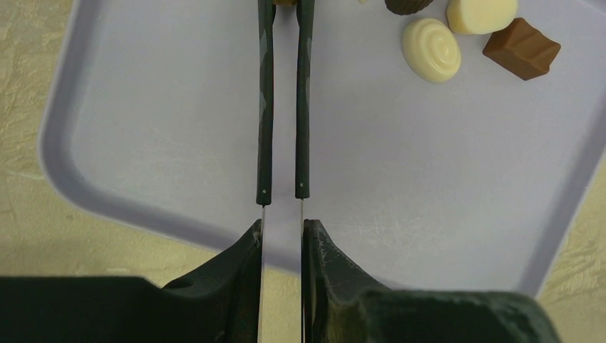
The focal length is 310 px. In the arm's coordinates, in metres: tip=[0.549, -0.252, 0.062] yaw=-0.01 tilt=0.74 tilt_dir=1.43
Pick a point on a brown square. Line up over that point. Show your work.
Brown square: pixel (518, 48)
Where the gripper would land: (286, 210)
Error right in the picture: about 0.128 m
Error up in the picture: about 0.094 m
Picture right, in the arm's axes = (cos(yaw), sin(yaw)) = (cos(-0.01), sin(-0.01)) = (1.000, -0.010)
Picture up, in the arm's axes = (-sin(yaw), cos(yaw)) = (0.010, 1.000)
Move = error right * picture right + error up * picture up = 0.128 * (1.000, -0.010) + 0.094 * (0.010, 1.000) = (0.129, 0.093) m
Goal = tip + move = (0.549, -0.252) + (0.129, 0.093) = (0.678, -0.159) m
Length of the move = sqrt(0.129^2 + 0.093^2) = 0.159 m
Lined up to begin with (within 0.02 m)? 0.159 >= 0.02, so no
